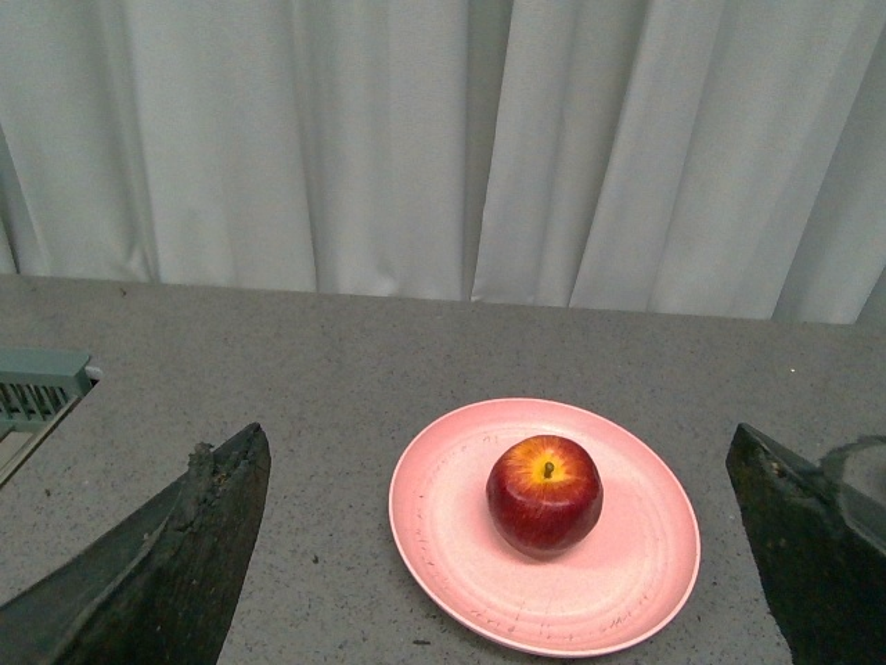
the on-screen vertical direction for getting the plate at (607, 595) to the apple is up
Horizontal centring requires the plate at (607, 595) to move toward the left.
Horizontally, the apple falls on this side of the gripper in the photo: right
